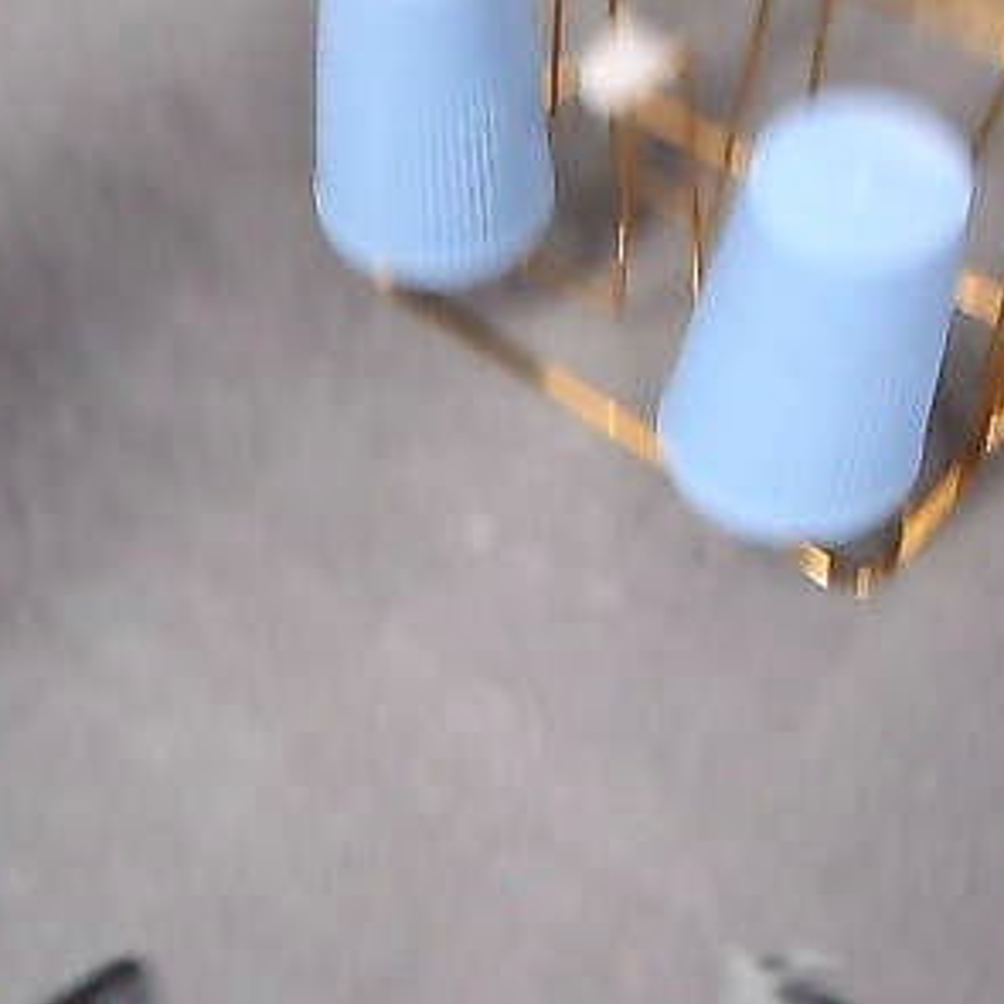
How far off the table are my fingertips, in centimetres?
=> ~31.3 cm
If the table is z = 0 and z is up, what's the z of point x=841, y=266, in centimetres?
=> ~14.1 cm
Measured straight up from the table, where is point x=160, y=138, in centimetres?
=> ~0.0 cm
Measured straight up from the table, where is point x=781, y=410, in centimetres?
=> ~8.9 cm
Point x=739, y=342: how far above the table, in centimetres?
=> ~10.3 cm
